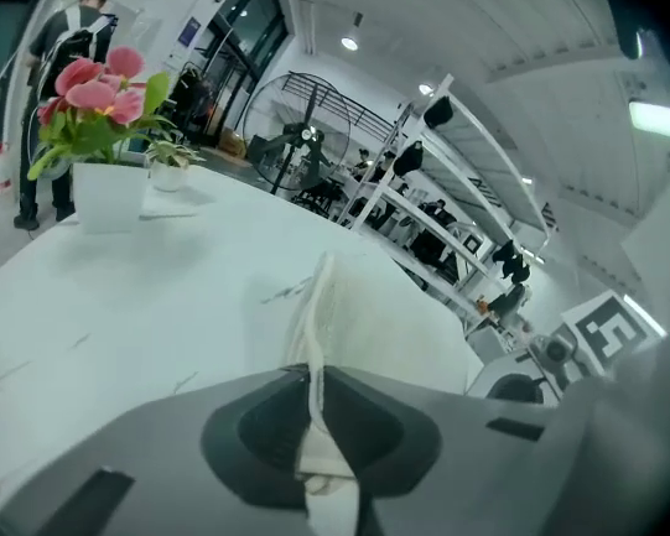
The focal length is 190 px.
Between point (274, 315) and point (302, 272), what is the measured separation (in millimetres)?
98

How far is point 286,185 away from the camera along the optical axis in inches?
50.56

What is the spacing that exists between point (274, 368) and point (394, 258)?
1491mm

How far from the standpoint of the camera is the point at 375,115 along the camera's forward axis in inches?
224.54

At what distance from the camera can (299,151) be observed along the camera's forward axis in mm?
1190

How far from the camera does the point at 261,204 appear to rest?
408 mm

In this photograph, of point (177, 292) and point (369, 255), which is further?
point (369, 255)

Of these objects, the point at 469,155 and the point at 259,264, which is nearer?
the point at 259,264

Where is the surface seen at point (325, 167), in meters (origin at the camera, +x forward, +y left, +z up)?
(1.323, 0.063, 0.757)

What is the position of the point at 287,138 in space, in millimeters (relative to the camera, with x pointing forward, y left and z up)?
(1050, 283, 842)

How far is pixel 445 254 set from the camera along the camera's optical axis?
278.1 cm

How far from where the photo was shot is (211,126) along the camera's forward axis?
3.563 m

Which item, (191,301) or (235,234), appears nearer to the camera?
(191,301)

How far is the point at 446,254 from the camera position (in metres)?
2.775

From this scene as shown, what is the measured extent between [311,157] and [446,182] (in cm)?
126.4

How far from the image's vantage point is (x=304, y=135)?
1.049 metres

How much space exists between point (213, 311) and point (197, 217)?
167 millimetres

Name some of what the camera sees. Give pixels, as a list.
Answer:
- person [73,40]
